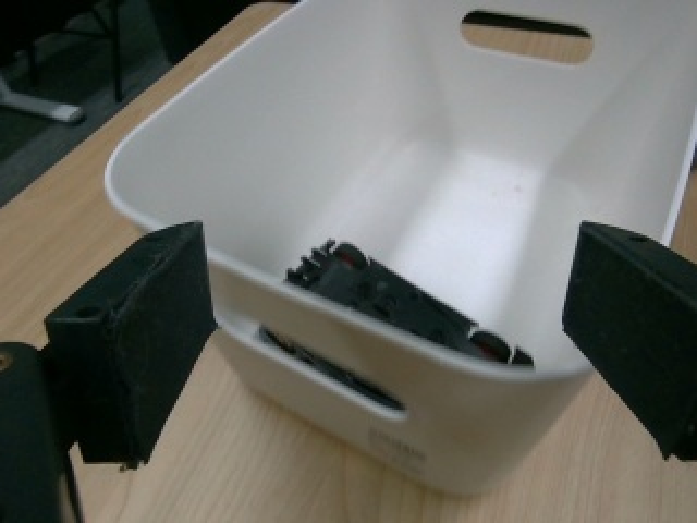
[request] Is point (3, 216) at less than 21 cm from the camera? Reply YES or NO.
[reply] NO
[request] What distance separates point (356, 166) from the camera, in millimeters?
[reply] 352 mm
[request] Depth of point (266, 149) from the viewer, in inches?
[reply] 10.6 in
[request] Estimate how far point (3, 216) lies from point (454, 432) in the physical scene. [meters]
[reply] 0.401 m
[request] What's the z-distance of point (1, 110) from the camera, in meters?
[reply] 1.782 m
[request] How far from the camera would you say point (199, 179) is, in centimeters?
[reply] 23.1 cm
